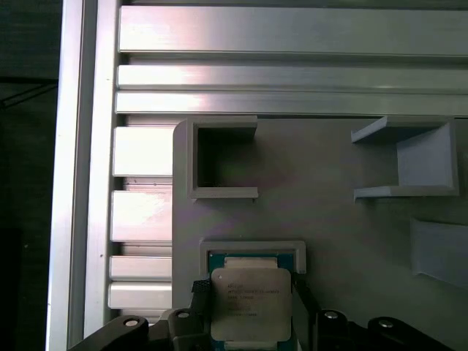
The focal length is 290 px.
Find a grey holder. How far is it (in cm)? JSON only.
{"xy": [426, 149], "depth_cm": 14.8}
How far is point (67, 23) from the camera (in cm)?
18.6
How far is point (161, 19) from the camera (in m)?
0.187
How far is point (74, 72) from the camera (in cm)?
18.4
